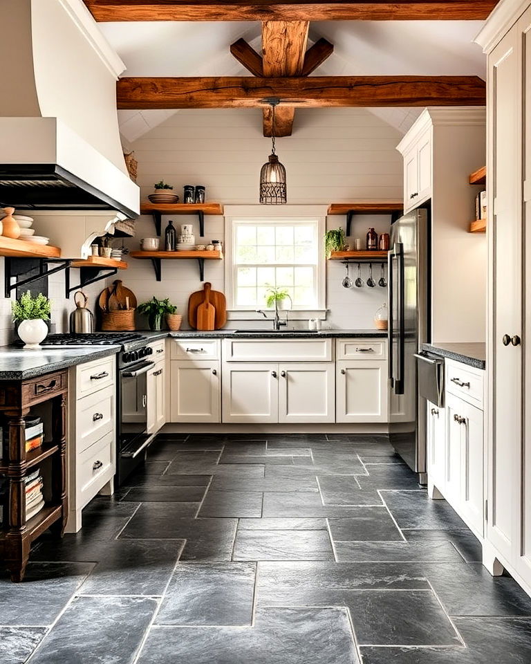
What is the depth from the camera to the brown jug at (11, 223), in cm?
339.1
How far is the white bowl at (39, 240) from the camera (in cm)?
377.9
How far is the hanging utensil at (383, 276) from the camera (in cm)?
623.4
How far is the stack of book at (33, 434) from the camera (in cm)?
275.8
